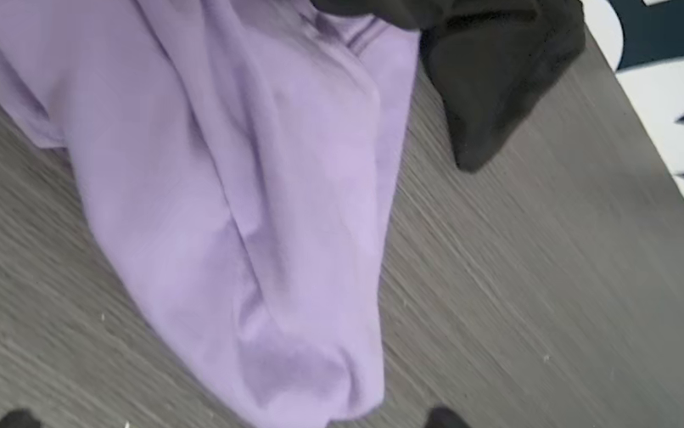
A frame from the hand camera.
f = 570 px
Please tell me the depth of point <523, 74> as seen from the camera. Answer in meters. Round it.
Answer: It's about 0.35 m away.
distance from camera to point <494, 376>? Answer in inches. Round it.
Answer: 14 in.
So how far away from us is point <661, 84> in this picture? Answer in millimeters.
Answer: 505 mm or so.
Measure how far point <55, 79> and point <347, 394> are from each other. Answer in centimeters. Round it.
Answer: I get 16 cm.
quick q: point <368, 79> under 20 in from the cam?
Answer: Yep.
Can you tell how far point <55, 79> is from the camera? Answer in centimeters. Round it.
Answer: Around 14 cm.
